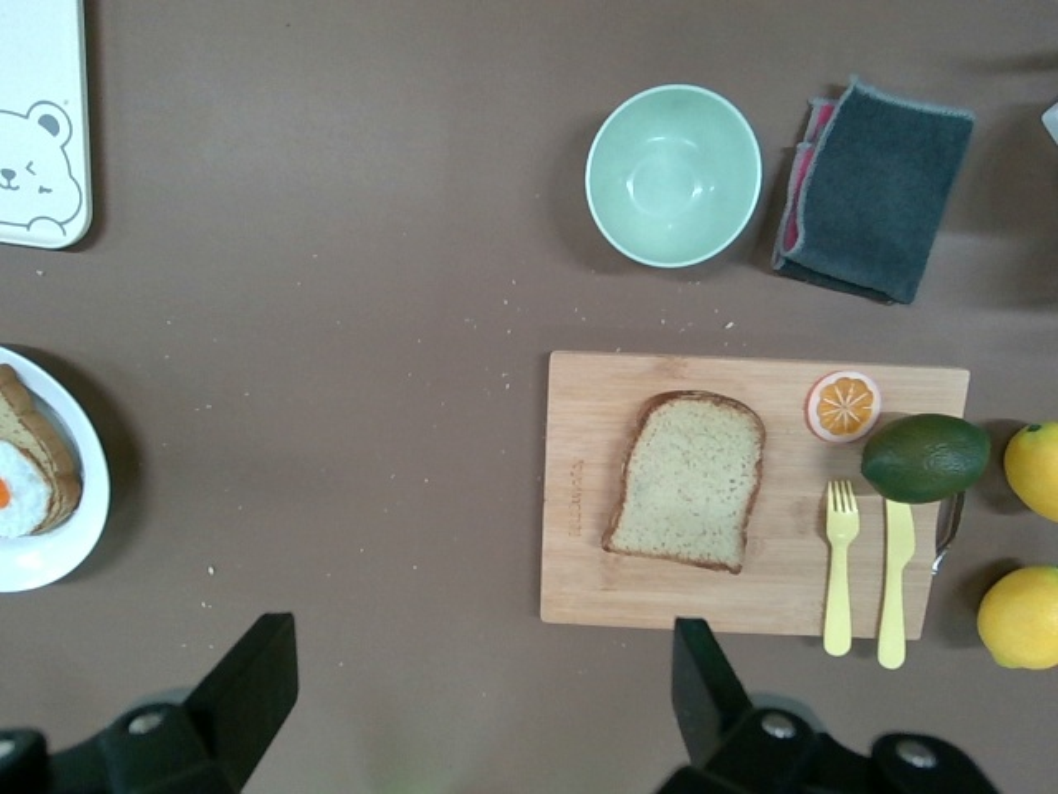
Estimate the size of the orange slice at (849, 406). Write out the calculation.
Real size ≈ 5.6 cm
Edge pixels: (807, 406), (880, 406)
Size in the image = 880 - 807 = 73 px
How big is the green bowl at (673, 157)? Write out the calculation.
Real size ≈ 12.1 cm
Edge pixels: (673, 85), (673, 267)
Size in the image = 267 - 85 = 182 px
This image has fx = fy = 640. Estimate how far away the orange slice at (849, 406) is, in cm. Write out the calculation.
Depth = focal length × real size / size in the image = 640 × 5.6 / 73 = 49.1 cm
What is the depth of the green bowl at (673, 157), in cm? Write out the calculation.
Depth = focal length × real size / size in the image = 640 × 12.1 / 182 = 42.5 cm
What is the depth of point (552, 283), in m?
0.51
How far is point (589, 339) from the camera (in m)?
0.52
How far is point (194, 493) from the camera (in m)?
0.56
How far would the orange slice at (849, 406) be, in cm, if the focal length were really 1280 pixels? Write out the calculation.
Depth = focal length × real size / size in the image = 1280 × 5.6 / 73 = 98.2 cm
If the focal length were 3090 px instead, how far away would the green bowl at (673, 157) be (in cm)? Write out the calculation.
Depth = focal length × real size / size in the image = 3090 × 12.1 / 182 = 205.4 cm
